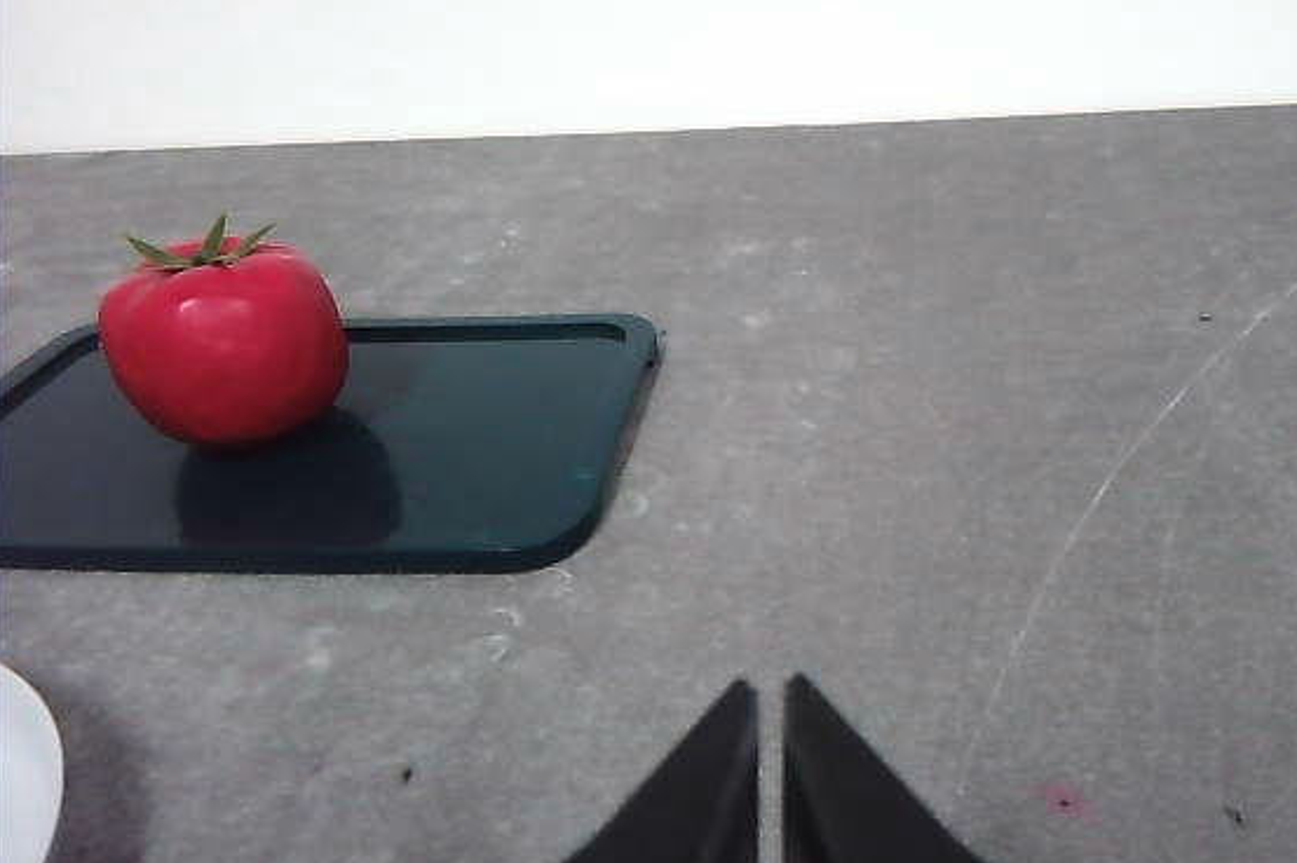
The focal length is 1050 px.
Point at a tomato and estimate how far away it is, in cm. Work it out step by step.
Pixel: (221, 334)
Edges: (201, 240), (246, 442)
Apparent size = sqrt((246 - 201)**2 + (442 - 240)**2) = 207 px
Physical size ~ 7.5 cm
Depth = focal length * physical size / apparent size = 1050 * 7.5 / 207 = 38.0 cm
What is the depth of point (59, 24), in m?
0.69
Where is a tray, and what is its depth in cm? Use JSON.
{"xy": [472, 444], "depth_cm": 38.3}
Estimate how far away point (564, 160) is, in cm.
65.8
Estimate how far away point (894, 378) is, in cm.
41.3
